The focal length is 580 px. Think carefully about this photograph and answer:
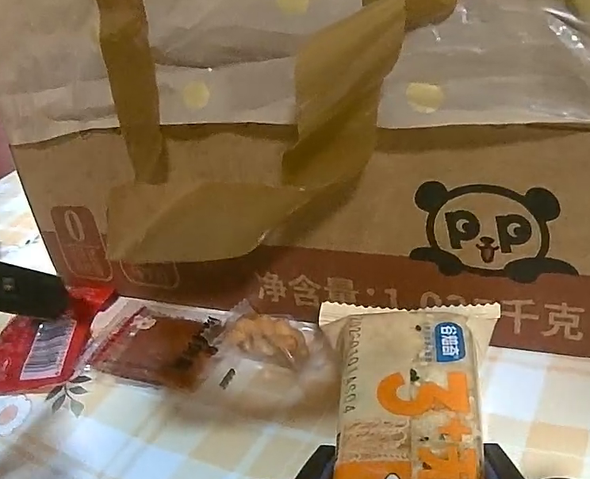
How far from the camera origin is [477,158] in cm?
17.0

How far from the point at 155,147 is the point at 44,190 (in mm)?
91

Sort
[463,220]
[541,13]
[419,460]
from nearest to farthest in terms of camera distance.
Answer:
[419,460] → [541,13] → [463,220]

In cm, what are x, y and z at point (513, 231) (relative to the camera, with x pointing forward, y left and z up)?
(17.7, -6.8, 0.3)

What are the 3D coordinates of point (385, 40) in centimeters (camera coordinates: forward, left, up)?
(14.5, -2.1, 5.2)

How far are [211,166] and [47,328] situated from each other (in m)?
0.127

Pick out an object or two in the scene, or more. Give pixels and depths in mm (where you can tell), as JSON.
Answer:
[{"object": "crumpled paper bag", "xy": [331, 27]}, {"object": "walnut", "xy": [270, 353], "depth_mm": 228}, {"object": "brown packet", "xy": [158, 349], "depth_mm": 243}, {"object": "panda-printed box", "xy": [491, 233], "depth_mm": 181}]

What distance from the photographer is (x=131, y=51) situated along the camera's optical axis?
0.691ft

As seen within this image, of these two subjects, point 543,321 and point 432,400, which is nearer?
point 432,400

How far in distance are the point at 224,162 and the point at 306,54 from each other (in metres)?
0.074

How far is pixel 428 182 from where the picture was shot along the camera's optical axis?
0.598ft

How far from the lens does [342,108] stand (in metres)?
0.166

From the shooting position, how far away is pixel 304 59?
0.483 ft

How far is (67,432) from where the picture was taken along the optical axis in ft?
0.702

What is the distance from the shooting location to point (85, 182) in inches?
10.29

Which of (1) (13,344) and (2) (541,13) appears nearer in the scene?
(2) (541,13)

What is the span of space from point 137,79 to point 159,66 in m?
0.014

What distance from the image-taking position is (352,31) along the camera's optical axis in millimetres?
143
